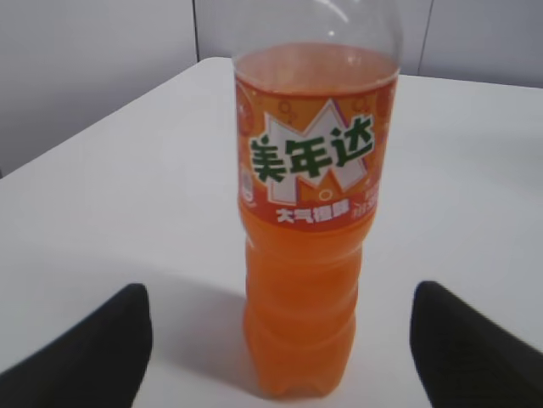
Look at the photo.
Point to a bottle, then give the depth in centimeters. (310, 256), 16.6 cm
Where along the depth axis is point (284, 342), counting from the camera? 19.1 cm
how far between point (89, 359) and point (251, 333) 13.1 cm
